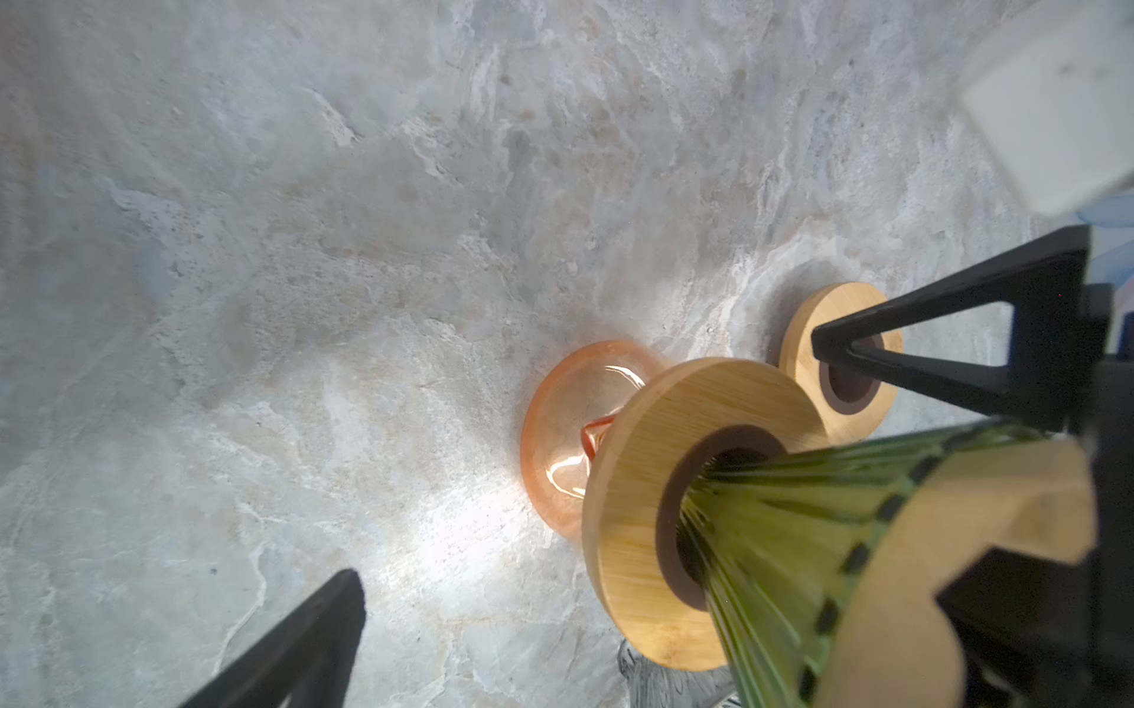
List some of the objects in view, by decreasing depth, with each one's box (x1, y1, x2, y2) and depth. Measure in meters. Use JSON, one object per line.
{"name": "orange glass", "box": [521, 340, 670, 543], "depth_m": 0.219}
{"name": "round wooden holder", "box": [582, 358, 829, 671], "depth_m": 0.126}

